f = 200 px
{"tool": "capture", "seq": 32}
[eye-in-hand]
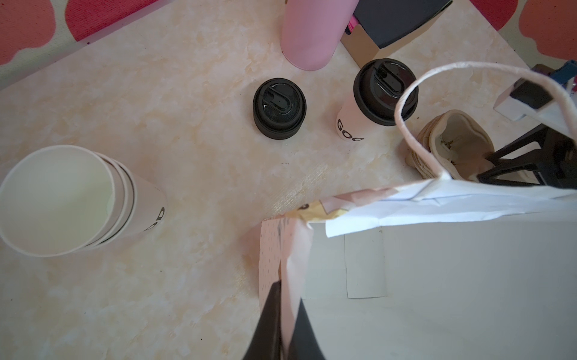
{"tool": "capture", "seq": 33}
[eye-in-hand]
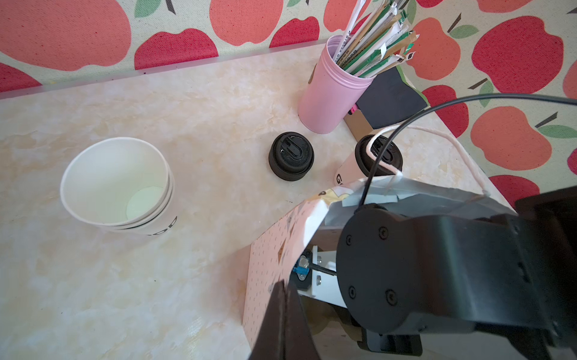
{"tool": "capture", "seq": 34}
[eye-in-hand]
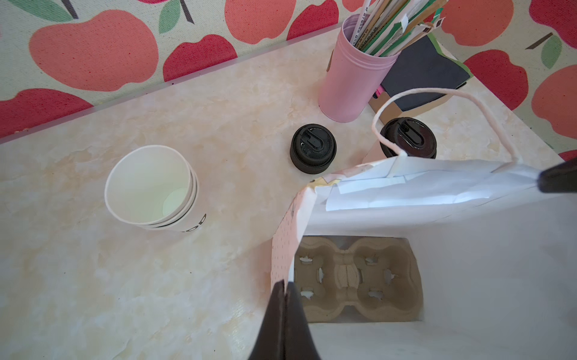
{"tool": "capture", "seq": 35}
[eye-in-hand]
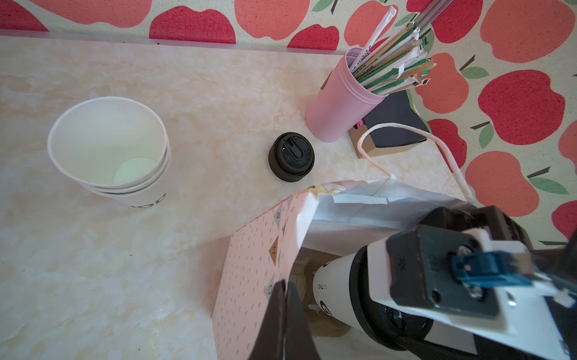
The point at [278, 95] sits 480mm from the camera.
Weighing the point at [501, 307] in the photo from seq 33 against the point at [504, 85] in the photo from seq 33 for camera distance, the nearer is the point at [501, 307] in the photo from seq 33.
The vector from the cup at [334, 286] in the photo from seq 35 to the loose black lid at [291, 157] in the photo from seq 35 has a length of 218mm.
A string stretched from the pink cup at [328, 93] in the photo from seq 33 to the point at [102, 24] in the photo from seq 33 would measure 413mm.
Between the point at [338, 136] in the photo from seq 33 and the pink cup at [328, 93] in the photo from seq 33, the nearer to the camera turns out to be the pink cup at [328, 93] in the photo from seq 33.
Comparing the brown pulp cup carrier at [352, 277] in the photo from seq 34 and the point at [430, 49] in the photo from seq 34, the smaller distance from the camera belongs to the brown pulp cup carrier at [352, 277] in the photo from seq 34.
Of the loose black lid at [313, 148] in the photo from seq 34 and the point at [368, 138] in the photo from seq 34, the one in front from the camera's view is the loose black lid at [313, 148] in the photo from seq 34.
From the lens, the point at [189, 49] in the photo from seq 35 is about 427mm away.
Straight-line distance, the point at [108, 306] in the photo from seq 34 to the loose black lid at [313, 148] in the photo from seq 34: 398mm.
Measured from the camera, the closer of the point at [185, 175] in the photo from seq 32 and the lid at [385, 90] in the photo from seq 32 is the lid at [385, 90] in the photo from seq 32.
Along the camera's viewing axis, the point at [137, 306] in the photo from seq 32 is 285mm out.
